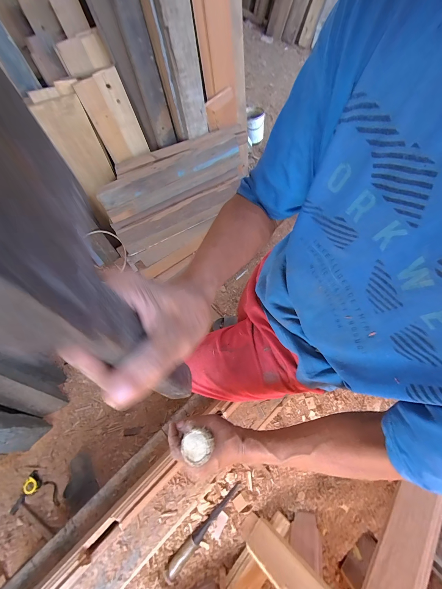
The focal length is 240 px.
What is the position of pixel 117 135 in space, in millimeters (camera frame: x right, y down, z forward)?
(-498, -766, 1148)

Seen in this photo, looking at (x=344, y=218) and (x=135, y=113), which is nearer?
(x=344, y=218)

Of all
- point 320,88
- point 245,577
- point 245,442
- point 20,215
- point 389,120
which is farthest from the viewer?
point 20,215

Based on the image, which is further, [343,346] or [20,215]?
[20,215]

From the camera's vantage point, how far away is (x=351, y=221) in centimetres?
25.0

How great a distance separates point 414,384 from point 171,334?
0.247 meters

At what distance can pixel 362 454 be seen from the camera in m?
0.320

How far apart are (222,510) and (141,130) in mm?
1624

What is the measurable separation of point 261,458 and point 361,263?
322 millimetres

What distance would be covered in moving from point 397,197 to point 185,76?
1276 millimetres

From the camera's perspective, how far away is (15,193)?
1236mm

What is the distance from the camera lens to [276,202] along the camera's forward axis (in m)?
0.307

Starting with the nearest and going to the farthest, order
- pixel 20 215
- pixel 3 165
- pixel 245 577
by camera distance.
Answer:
pixel 245 577
pixel 3 165
pixel 20 215

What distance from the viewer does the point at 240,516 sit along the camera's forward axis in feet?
2.452

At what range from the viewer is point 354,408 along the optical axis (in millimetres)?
789

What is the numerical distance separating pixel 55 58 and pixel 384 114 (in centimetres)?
125.0

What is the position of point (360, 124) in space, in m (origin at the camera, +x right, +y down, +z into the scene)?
(0.115, -0.140, 0.196)

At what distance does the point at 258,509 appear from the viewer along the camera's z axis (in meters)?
0.743

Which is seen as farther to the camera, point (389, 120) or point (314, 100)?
point (314, 100)

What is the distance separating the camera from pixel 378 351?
28.0 centimetres

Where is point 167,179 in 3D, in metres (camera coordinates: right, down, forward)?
(-0.241, -0.516, 1.069)

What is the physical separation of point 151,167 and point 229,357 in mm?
989

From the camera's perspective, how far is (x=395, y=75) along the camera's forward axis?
16.5 cm
